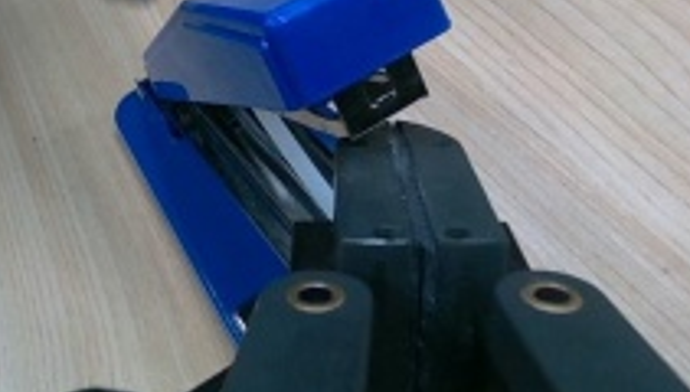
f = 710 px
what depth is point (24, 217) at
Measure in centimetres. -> 19.4 cm
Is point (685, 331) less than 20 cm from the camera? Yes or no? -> Yes
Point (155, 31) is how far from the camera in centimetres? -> 23.7 cm
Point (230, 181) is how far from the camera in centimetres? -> 16.8 cm
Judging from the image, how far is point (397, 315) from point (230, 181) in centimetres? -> 10.6 cm
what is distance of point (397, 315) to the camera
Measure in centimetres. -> 6.7 cm
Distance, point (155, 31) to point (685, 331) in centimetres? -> 18.1 cm
